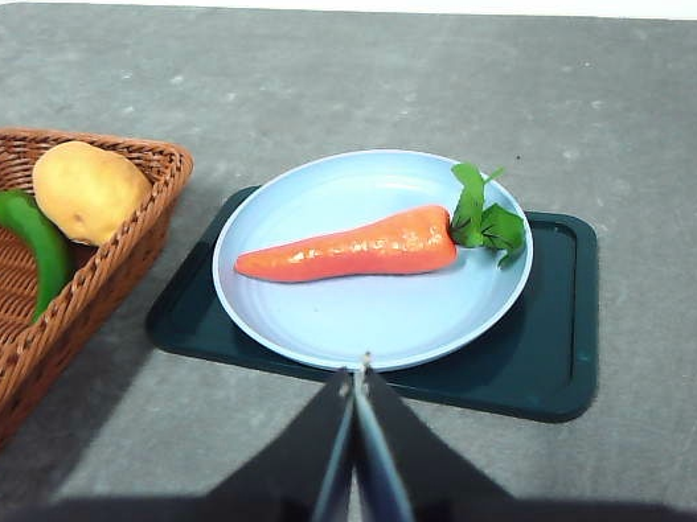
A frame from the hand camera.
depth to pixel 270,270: 37.2 centimetres.
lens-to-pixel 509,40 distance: 62.9 centimetres.
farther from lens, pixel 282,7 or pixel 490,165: Pixel 282,7.
